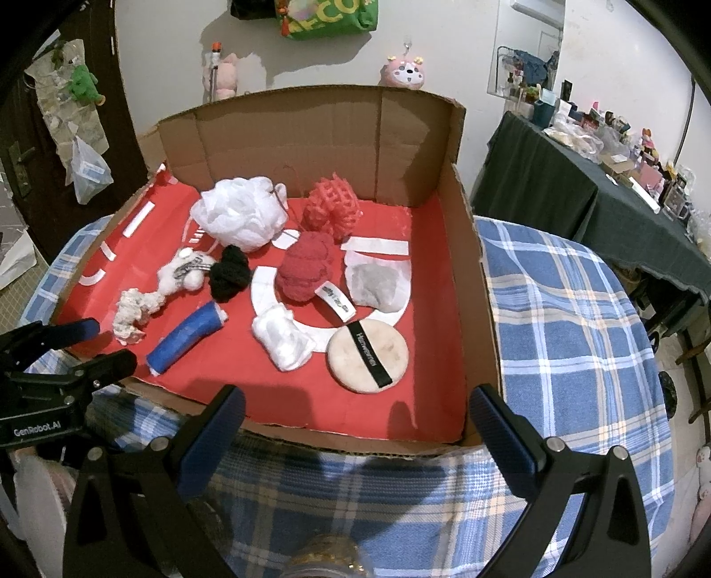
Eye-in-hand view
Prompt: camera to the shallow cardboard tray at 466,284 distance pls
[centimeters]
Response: 16.6 centimeters

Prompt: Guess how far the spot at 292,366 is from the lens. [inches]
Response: 6.9 inches

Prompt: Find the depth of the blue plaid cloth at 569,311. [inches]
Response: 8.4 inches

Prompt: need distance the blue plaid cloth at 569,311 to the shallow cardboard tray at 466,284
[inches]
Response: 5.9 inches

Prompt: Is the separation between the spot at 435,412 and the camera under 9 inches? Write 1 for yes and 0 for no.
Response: 1

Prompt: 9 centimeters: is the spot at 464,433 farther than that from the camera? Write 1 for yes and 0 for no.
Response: 1

